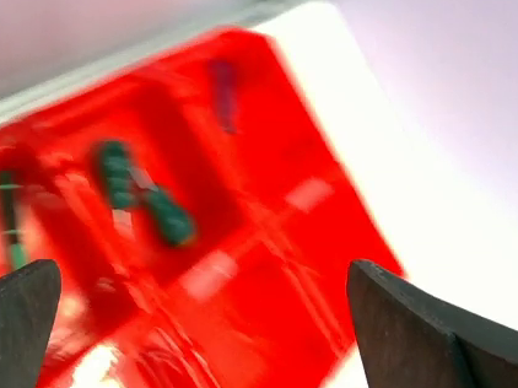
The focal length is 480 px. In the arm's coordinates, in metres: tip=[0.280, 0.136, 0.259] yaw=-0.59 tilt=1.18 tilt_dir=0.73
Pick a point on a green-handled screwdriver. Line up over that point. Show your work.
Green-handled screwdriver: pixel (3, 179)
Spot straight below the gripper: (38, 304)
Gap right in the image ≈ -0.034 m
Gap up in the image ≈ 0.093 m
Image right, in the arm's axes = (cos(yaw), sin(yaw)) = (cos(-0.59), sin(-0.59)) = (0.831, -0.556)
Image up, in the arm's axes = (-sin(yaw), cos(yaw)) = (0.556, 0.831)
Move = gap right × image right + gap up × image up = -0.034 × (0.831, -0.556) + 0.093 × (0.556, 0.831) = (0.023, 0.096) m
New position = tip + move = (0.280, 0.136) + (0.023, 0.096) = (0.303, 0.232) m
Distance to move = √(0.023² + 0.096²) = 0.099 m
Already lined up (within 0.02 m)? 0.099 ≥ 0.02, so no
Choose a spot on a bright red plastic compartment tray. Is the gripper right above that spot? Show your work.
Bright red plastic compartment tray: pixel (185, 354)
Spot straight below the gripper: (38, 304)
Gap right in the image ≈ 0.094 m
Gap up in the image ≈ -0.037 m
Image right, in the arm's axes = (cos(yaw), sin(yaw)) = (cos(-0.59), sin(-0.59)) = (0.831, -0.556)
Image up, in the arm's axes = (-sin(yaw), cos(yaw)) = (0.556, 0.831)
Move = gap right × image right + gap up × image up = 0.094 × (0.831, -0.556) + (-0.037) × (0.556, 0.831) = (0.058, -0.083) m
New position = tip + move = (0.280, 0.136) + (0.058, -0.083) = (0.338, 0.053) m
Distance to move = √(0.058² + (-0.083)²) = 0.101 m
Lined up (within 0.02 m)? 0.101 ≥ 0.02, so no
